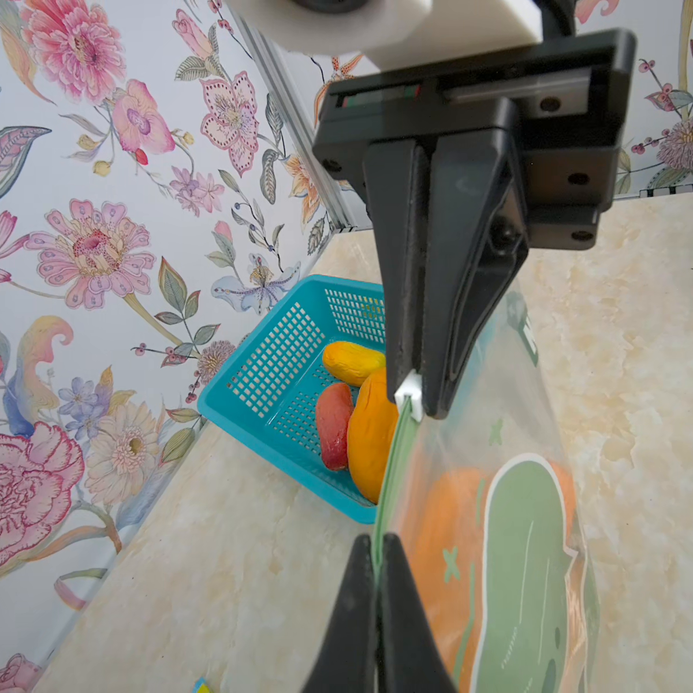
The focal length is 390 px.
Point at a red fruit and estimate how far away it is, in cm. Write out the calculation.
Position in the image: (336, 400)
Endpoints: (334, 384), (334, 470)
Span in the image = 470 - 384 = 86 px
True span ≈ 11.0 cm
Depth = focal length × true span / span in the image = 390 × 11.0 / 86 = 49.9 cm
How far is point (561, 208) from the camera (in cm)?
14.4
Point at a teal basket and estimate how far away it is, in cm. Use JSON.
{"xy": [259, 398], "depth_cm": 58.6}
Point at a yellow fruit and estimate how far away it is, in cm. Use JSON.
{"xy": [351, 362], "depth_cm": 54.4}
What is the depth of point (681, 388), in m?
0.410
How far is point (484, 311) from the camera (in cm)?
14.0
